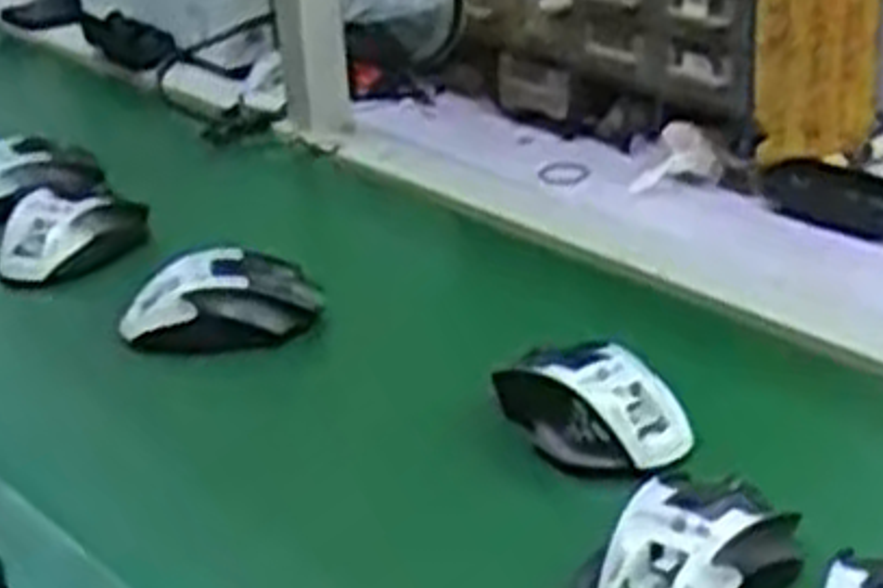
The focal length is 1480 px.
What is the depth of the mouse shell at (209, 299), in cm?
89.3
